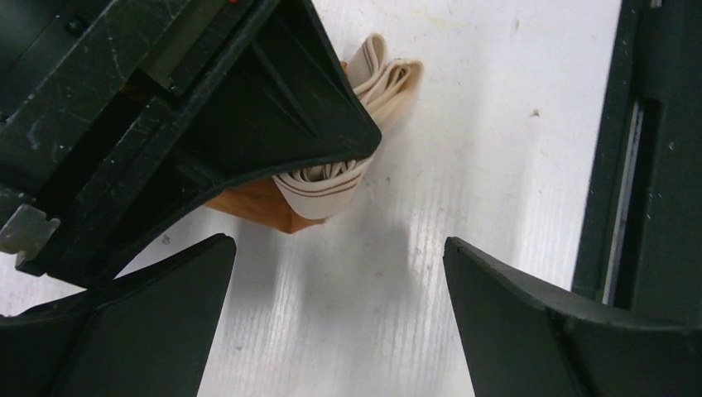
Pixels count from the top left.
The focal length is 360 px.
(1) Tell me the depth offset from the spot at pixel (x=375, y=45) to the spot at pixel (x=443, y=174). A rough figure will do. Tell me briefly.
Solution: Roughly 4 cm farther from the camera.
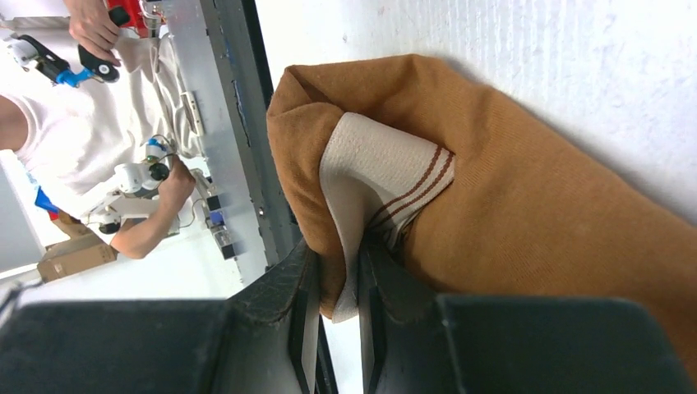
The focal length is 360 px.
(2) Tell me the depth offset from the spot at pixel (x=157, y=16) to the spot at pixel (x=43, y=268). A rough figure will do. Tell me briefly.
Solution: Roughly 93 cm farther from the camera.
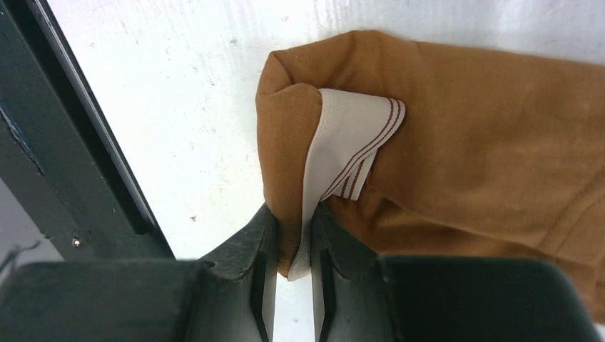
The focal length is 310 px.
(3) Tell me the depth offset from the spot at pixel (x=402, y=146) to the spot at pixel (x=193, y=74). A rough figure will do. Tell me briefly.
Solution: Roughly 3 cm farther from the camera.
